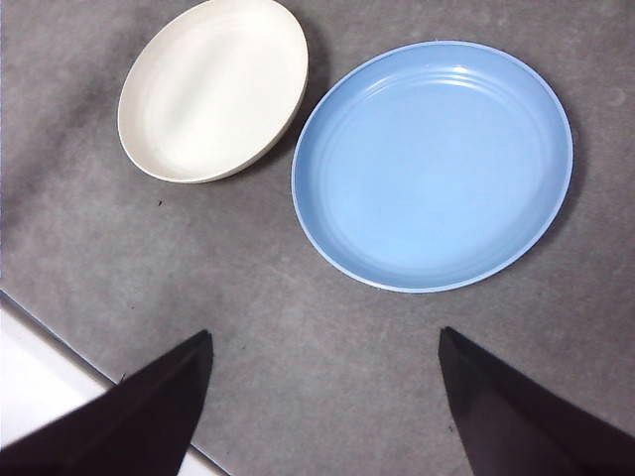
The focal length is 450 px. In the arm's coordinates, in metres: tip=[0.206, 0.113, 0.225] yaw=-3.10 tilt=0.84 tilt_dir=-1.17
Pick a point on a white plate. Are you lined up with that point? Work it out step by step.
White plate: at (212, 93)
Going straight down, the gripper lands at: (435, 392)
Gap right in the picture: about -0.186 m
Gap up in the picture: about 0.277 m
Picture right, in the arm's axes = (cos(yaw), sin(yaw)) = (cos(-3.10), sin(-3.10)) = (-0.999, -0.042)
Picture up, in the arm's axes = (-sin(yaw), cos(yaw)) = (0.042, -0.999)
Move = gap right * picture right + gap up * picture up = -0.186 * (-0.999, -0.042) + 0.277 * (0.042, -0.999) = (0.197, -0.269) m
Goal = tip + move = (0.206, 0.113) + (0.197, -0.269) = (0.403, -0.156) m
Distance to move = sqrt(0.197^2 + (-0.269)^2) = 0.333 m
Lined up (within 0.02 m)? 0.333 >= 0.02, so no
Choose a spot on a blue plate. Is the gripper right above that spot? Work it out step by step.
Blue plate: at (433, 161)
Going straight down, the gripper lands at: (435, 392)
Gap right in the picture: about 0.016 m
Gap up in the picture: about 0.165 m
Picture right, in the arm's axes = (cos(yaw), sin(yaw)) = (cos(-3.10), sin(-3.10)) = (-0.999, -0.042)
Picture up, in the arm's axes = (-sin(yaw), cos(yaw)) = (0.042, -0.999)
Move = gap right * picture right + gap up * picture up = 0.016 * (-0.999, -0.042) + 0.165 * (0.042, -0.999) = (-0.009, -0.166) m
Goal = tip + move = (0.206, 0.113) + (-0.009, -0.166) = (0.197, -0.053) m
Distance to move = sqrt((-0.009)^2 + (-0.166)^2) = 0.166 m
Lined up (within 0.02 m)? 0.166 >= 0.02, so no
